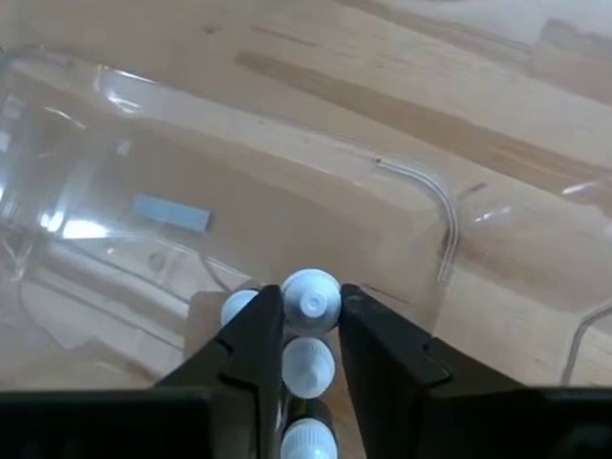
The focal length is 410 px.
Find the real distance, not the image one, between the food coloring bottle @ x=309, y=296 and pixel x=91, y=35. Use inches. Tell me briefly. Just about 7 in.
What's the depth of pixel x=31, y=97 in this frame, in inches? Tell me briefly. Somewhere near 7 in.
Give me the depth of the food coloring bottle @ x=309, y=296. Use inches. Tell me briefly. Approximately 4 in.
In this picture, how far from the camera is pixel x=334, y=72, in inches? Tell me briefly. 7 in.
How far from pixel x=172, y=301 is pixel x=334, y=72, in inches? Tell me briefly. They're about 5 in apart.
